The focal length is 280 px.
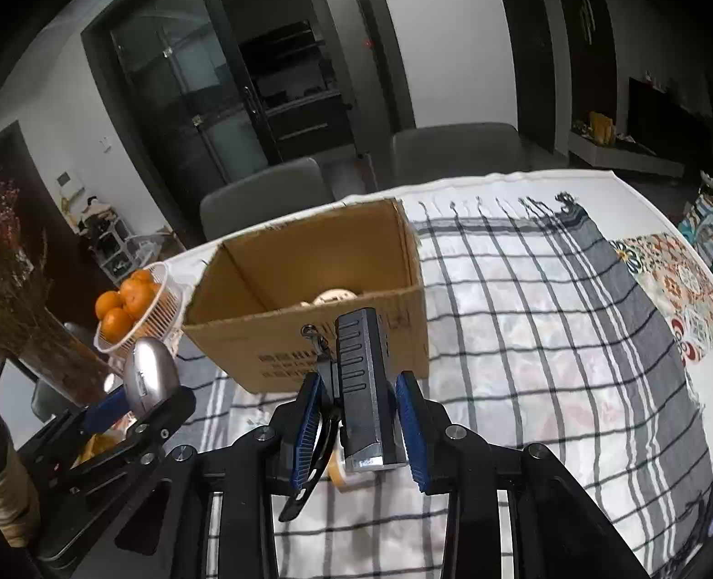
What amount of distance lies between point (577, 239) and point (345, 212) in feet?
1.356

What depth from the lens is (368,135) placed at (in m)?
1.453

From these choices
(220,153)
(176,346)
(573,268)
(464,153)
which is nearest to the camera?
(573,268)

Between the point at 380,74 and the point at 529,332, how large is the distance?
148.6 centimetres

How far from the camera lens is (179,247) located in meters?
1.583

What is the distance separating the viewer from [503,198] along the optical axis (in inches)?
20.05

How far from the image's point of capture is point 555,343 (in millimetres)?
279

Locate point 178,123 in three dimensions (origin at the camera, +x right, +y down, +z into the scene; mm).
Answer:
(-999, -958, 1146)

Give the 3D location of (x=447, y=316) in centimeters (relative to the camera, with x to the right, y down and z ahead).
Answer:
(11.8, 3.4, 34.9)

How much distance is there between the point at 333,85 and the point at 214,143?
7.399 ft

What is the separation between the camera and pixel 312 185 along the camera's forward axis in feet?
2.066

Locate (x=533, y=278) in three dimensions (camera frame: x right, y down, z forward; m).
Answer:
(0.259, -0.019, 0.353)

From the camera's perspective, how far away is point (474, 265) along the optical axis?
1.311 feet

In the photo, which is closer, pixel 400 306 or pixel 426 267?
pixel 400 306

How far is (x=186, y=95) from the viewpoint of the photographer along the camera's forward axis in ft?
3.401

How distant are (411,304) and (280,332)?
10.9cm

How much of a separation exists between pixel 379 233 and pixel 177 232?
67.50 inches

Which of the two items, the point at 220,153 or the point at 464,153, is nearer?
the point at 464,153

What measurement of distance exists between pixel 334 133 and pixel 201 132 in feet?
6.631

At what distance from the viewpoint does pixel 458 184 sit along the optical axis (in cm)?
57.6

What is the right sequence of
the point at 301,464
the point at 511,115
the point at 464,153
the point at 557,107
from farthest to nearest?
the point at 557,107, the point at 511,115, the point at 464,153, the point at 301,464

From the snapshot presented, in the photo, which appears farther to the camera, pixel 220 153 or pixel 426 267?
pixel 220 153

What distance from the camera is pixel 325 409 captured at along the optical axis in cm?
9.9
